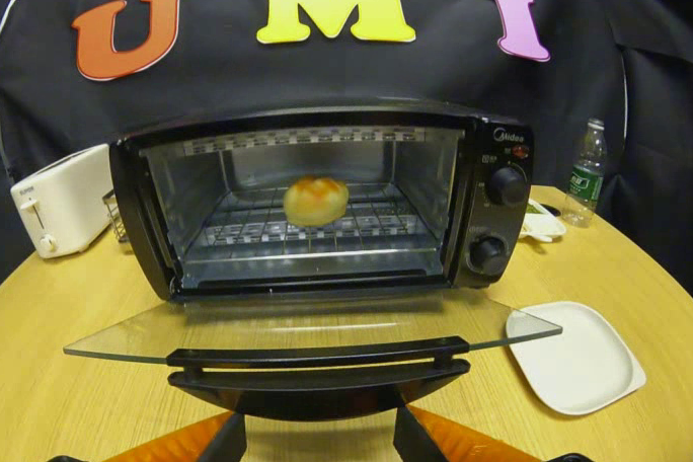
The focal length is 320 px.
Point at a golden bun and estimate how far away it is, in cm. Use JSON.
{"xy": [317, 202], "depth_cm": 29.6}
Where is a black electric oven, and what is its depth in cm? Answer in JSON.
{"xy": [491, 209], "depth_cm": 22.0}
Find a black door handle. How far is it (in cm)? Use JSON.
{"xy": [317, 359], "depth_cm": 11.6}
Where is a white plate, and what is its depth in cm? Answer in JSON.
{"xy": [578, 359], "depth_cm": 20.5}
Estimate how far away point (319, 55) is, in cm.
50.0
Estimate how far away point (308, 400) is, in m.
0.11
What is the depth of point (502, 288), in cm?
29.7
